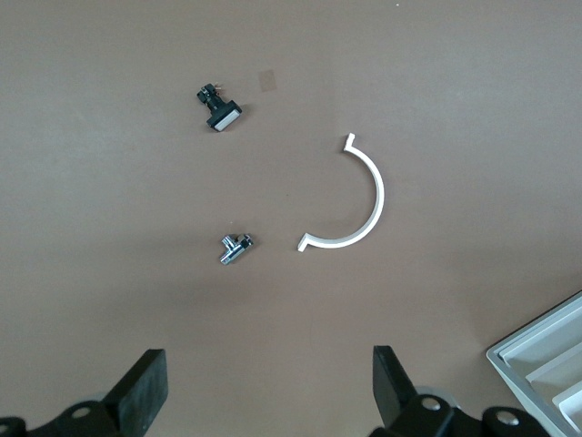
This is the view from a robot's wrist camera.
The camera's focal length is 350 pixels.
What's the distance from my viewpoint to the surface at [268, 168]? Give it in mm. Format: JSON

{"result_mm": 552}

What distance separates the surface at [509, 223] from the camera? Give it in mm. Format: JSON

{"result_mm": 553}

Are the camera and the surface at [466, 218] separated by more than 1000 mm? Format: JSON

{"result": false}

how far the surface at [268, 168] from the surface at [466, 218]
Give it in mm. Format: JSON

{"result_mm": 321}

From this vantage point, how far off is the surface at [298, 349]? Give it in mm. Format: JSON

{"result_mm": 603}

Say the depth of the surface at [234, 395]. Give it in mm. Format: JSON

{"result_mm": 622}

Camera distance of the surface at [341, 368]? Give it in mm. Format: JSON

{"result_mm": 606}

